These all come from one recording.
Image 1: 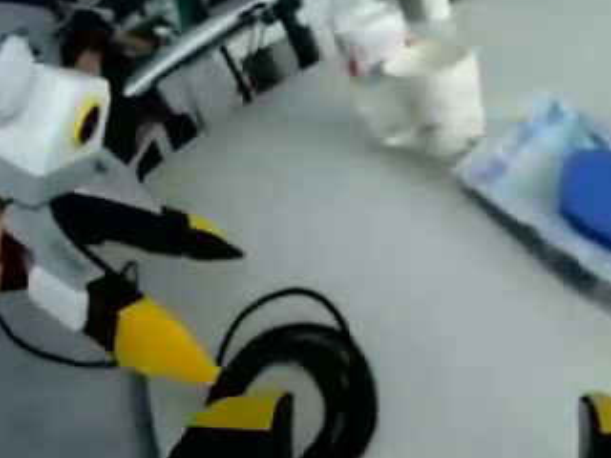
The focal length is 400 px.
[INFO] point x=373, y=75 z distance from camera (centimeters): 29.8
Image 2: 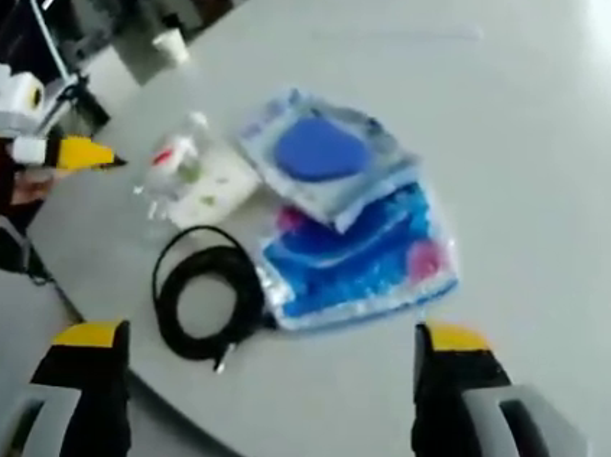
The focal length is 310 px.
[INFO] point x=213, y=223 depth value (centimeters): 30.1
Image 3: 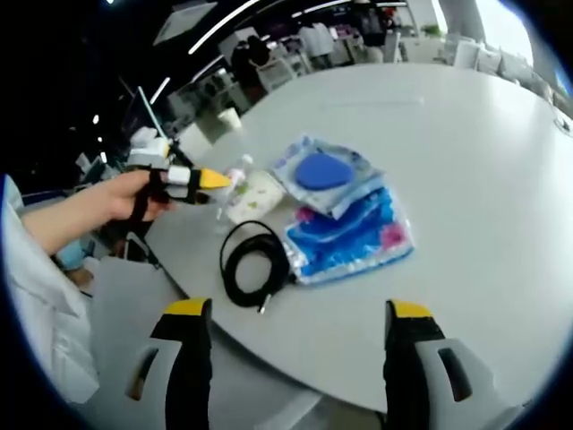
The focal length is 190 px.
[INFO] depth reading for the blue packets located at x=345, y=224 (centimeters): 20.6
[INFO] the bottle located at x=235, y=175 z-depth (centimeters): 32.8
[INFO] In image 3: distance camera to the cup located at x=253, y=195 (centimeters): 25.9
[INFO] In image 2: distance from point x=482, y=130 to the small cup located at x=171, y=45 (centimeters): 69.0
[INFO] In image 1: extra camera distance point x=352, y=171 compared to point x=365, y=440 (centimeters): 18.1
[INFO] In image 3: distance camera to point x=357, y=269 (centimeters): 18.8
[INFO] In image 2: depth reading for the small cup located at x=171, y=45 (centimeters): 58.8
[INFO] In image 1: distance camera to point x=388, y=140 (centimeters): 34.6
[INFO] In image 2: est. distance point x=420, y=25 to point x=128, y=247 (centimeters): 56.7
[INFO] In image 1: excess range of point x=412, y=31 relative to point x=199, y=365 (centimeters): 44.2
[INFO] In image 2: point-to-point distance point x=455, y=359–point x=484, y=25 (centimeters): 54.6
